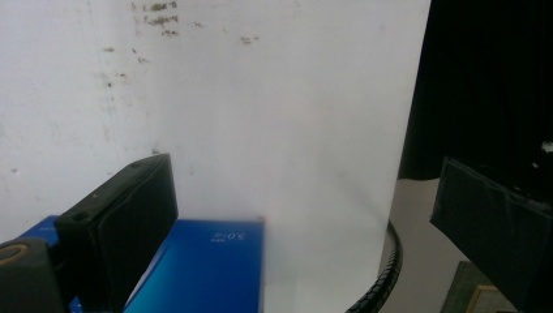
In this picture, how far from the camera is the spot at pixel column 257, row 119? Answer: ~28.1 centimeters
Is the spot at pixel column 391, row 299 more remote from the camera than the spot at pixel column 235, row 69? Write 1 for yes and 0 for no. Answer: 1
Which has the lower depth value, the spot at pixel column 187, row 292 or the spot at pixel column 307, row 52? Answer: The spot at pixel column 187, row 292
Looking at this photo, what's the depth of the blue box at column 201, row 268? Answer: ~25.0 centimeters
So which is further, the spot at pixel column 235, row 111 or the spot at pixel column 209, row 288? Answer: The spot at pixel column 235, row 111
